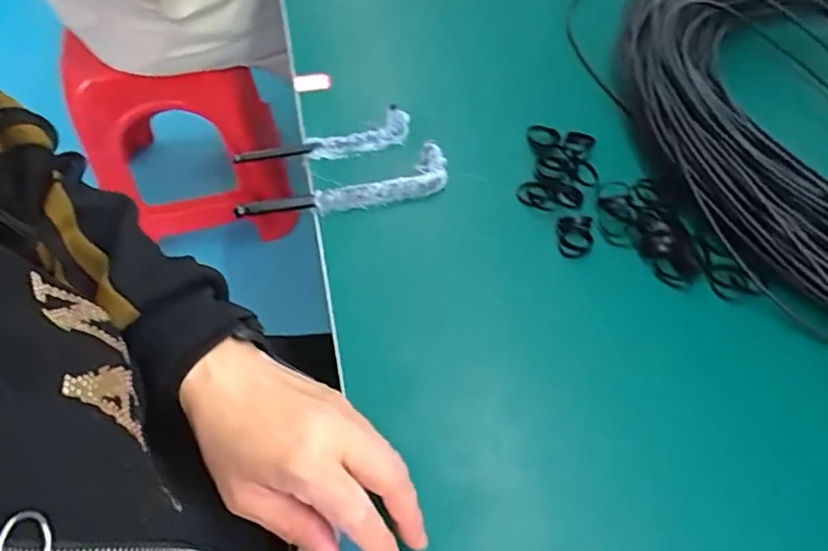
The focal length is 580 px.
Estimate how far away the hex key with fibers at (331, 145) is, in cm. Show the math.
Edges: (235, 163), (405, 111)
Actual span ≈ 16.2 cm
Span in pixels = √((405 - 235)² + (163 - 111)²) = 178 px
Depth = focal length · actual span / span in pixels = 580 · 16.2 / 178 = 52.8 cm
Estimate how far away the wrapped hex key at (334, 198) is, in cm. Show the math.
Edges: (239, 218), (441, 150)
Actual span ≈ 18.3 cm
Span in pixels = √((441 - 239)² + (218 - 150)²) = 213 px
Depth = focal length · actual span / span in pixels = 580 · 18.3 / 213 = 49.8 cm
